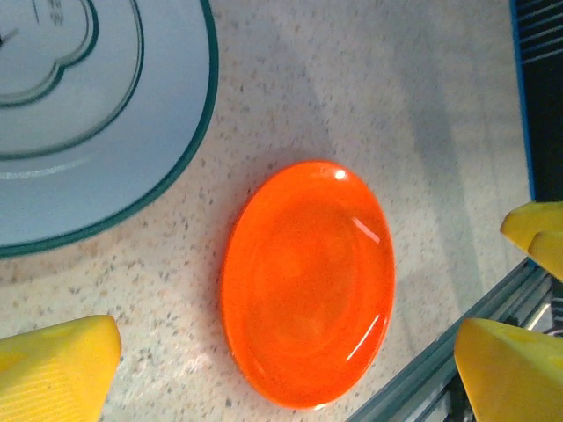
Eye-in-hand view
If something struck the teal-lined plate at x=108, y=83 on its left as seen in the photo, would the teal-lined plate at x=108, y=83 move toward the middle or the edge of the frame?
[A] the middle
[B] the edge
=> [A]
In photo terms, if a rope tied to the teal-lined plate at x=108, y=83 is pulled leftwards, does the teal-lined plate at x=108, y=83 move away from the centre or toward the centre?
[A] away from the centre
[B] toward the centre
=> [A]
